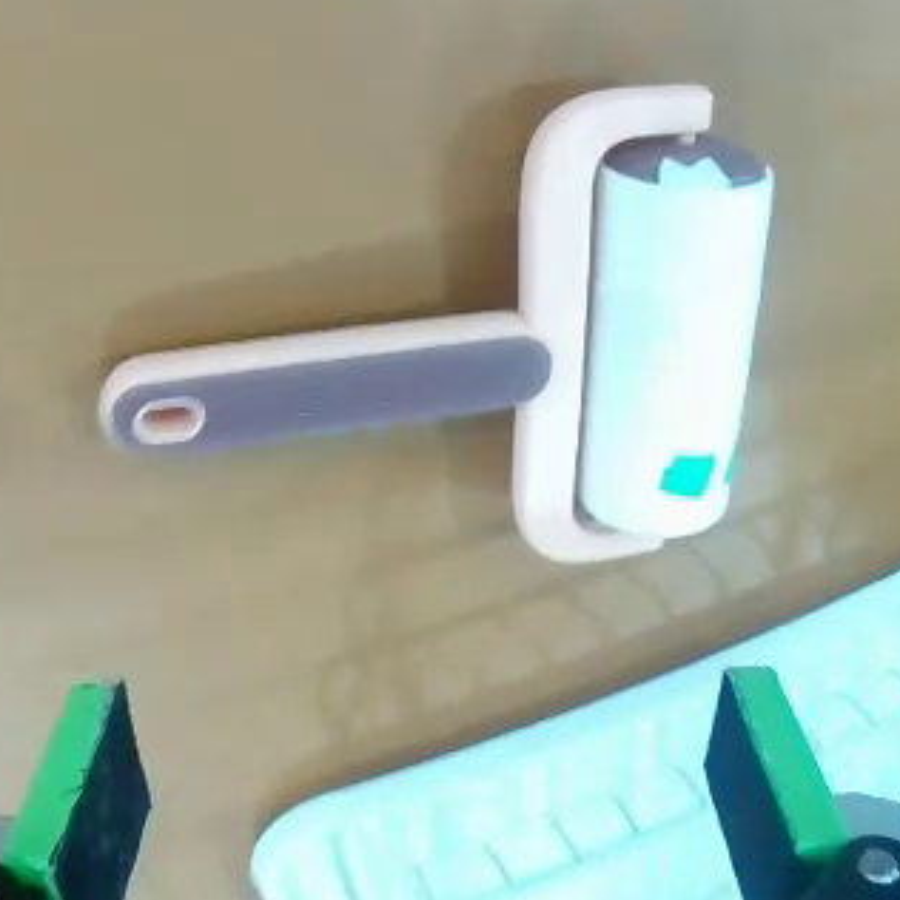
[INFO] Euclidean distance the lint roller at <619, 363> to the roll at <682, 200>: 48 millimeters.
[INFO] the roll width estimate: 44 millimeters.
